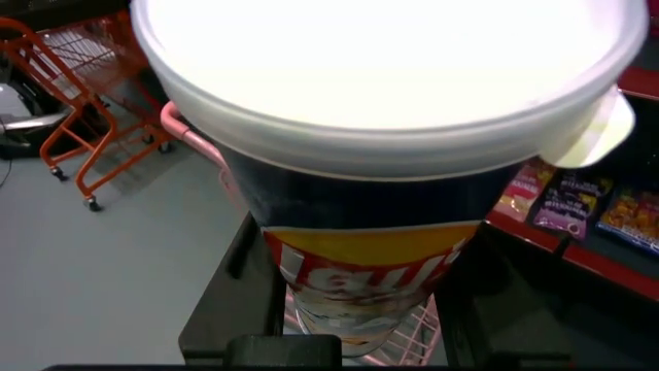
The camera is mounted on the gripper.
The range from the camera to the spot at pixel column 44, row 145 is 1.78 m.
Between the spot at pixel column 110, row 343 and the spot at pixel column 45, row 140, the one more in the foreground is the spot at pixel column 110, row 343.
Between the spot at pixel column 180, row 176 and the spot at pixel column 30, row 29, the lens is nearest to the spot at pixel column 30, row 29.
